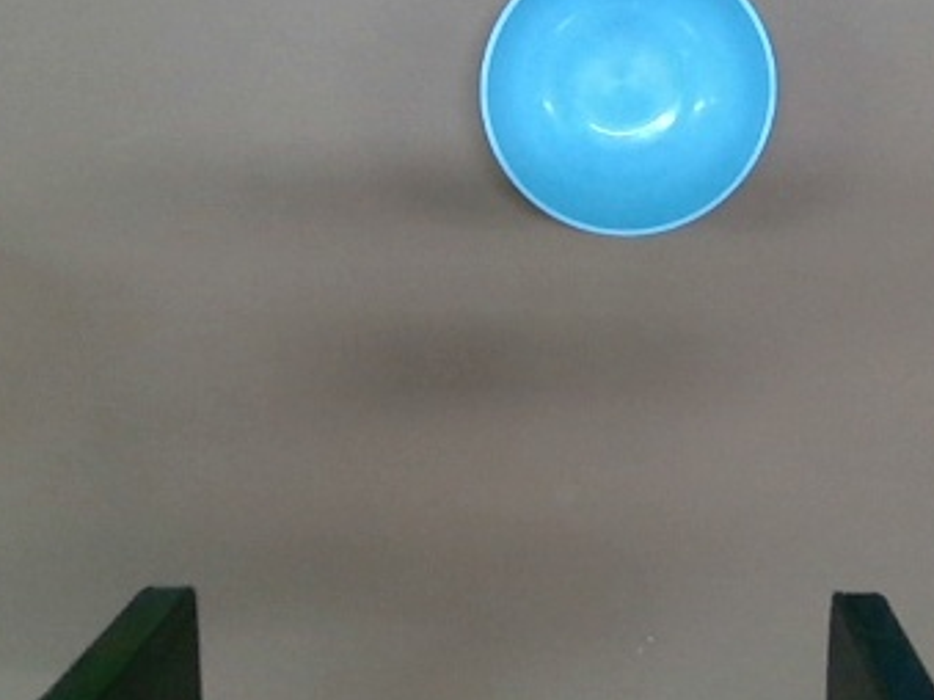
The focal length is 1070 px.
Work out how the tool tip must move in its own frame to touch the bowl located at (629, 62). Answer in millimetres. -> right by 30 millimetres; up by 103 millimetres; forward by 368 millimetres
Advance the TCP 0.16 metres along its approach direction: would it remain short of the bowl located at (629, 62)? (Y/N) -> Y
